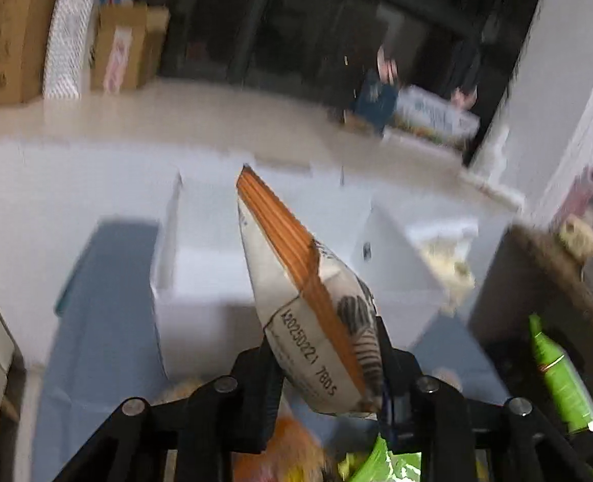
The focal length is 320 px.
Prompt: Do you think the spot at (x=336, y=304) or the spot at (x=184, y=275) is closer to the camera?
Response: The spot at (x=336, y=304).

Prompt: Do you think the spot at (x=206, y=135) or the spot at (x=275, y=35) is closer to the camera?
Response: The spot at (x=206, y=135).

Prompt: Do you think the spot at (x=163, y=79) or the spot at (x=378, y=353) is closer to the camera?
Response: The spot at (x=378, y=353).

Prompt: What is the depth value of the spot at (x=468, y=56)? Report lengths in centimeters.
Response: ~85.2 centimetres.

Prompt: Measure how far the spot at (x=184, y=275) and the spot at (x=468, y=56) are from each other. Report lengths in centimeters.
Response: ~112.1 centimetres.

Prompt: Can you measure the spot at (x=206, y=135) to the spot at (x=275, y=35)? Report lengths in centimeters.
Response: ~55.4 centimetres.

